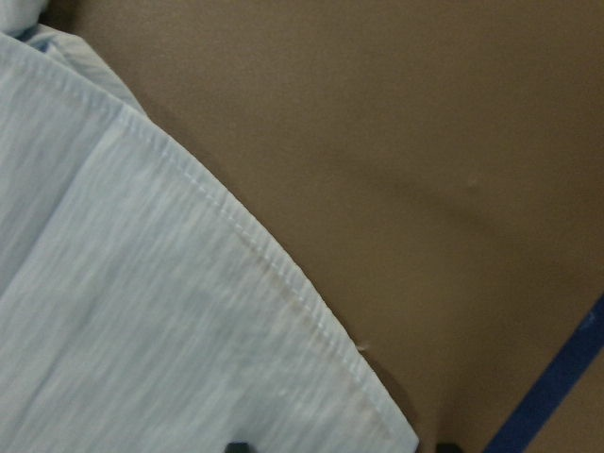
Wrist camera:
Input: For this image, determine the depth of the spot at pixel (581, 422). (Unit: centimetres)
Output: 14.0 cm, roughly.
Input: From where this photo was taken, how far away is the spot at pixel (226, 133)? (Unit: centimetres)
Output: It's roughly 15.9 cm from the lens.
Input: is the spot at pixel (519, 17) further away than 37 cm from cam
Yes or no?
Output: No
Input: I'd like the distance from the camera to the spot at pixel (5, 180). (Unit: centimetres)
Output: I'd say 16.3 cm.
Input: does the camera sit more than 10 cm from the spot at pixel (74, 257)
Yes or no?
Output: Yes
Input: Estimate the camera's range to the spot at pixel (293, 339). (Unit: centimetres)
Output: Looks like 14.8 cm.
Input: Please report the distance between the lens and the spot at pixel (79, 300). (Unit: centimetres)
Output: About 15.7 cm.
